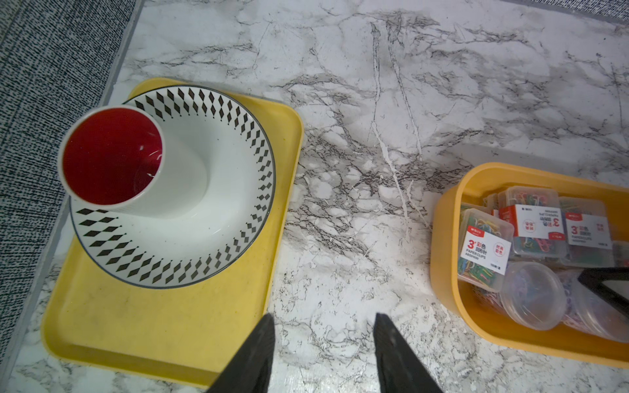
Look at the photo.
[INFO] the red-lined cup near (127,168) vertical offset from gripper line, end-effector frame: up by 16 mm
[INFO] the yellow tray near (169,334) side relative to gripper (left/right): left
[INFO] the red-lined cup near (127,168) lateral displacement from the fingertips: left by 193 mm
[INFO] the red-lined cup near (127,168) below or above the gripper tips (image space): above
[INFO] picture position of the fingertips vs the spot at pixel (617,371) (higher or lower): higher
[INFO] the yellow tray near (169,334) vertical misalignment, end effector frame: down by 136 mm
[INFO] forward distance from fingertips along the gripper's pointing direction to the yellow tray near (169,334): 85 mm
